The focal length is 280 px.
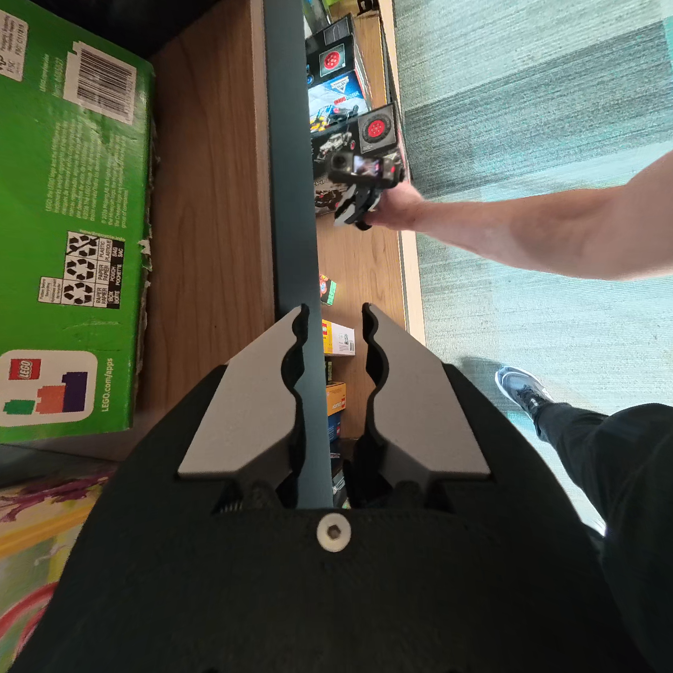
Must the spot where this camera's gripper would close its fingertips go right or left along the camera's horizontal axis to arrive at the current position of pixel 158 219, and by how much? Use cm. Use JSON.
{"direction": "left", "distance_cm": 10.2}

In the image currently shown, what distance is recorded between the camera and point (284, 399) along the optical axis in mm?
80

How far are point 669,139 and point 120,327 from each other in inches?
66.29

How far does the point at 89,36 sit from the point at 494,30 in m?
1.808

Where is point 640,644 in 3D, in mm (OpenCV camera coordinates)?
(214, 217, 199)

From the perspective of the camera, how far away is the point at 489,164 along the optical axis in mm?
1198

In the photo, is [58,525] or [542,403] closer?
[58,525]

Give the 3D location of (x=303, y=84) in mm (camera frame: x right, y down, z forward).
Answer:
(-22, -167, 188)

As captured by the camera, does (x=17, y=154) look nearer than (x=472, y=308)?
Yes

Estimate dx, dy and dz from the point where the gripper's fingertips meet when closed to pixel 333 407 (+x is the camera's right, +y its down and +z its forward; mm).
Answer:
(-7, 163, 434)

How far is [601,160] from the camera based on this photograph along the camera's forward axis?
1059 mm

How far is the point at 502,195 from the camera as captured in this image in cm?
117.2

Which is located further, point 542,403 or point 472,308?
point 472,308

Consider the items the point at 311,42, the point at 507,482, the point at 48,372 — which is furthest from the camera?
the point at 311,42

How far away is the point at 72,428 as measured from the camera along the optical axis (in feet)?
0.391

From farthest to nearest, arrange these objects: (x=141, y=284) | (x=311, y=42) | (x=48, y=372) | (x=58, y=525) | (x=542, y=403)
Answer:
(x=542, y=403)
(x=311, y=42)
(x=141, y=284)
(x=48, y=372)
(x=58, y=525)

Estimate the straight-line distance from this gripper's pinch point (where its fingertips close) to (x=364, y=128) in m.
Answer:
0.442

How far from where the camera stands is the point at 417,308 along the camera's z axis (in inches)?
46.97

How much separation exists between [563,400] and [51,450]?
1344mm

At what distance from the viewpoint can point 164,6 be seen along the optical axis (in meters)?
0.154

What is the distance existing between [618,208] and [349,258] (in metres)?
0.495

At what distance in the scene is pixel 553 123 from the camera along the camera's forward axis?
3.688 ft

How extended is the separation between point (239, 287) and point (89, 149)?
3.72 inches

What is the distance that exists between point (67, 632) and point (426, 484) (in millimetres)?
64

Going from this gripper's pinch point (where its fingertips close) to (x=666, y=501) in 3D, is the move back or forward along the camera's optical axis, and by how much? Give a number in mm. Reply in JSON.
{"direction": "forward", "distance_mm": 90}

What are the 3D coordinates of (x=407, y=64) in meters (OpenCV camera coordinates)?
(0.341, -1.315, 1.365)

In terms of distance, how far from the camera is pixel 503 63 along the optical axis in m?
1.207
